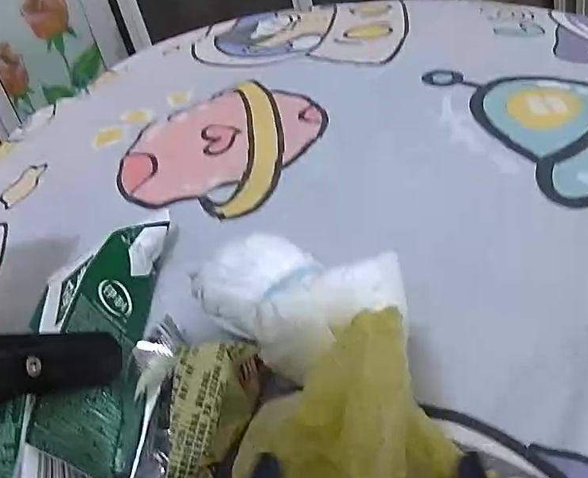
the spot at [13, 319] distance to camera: 0.242 m
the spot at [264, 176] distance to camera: 0.271 m
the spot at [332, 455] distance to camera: 0.106 m
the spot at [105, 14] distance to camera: 1.804 m
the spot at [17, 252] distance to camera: 0.298 m
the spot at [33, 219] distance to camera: 0.324 m
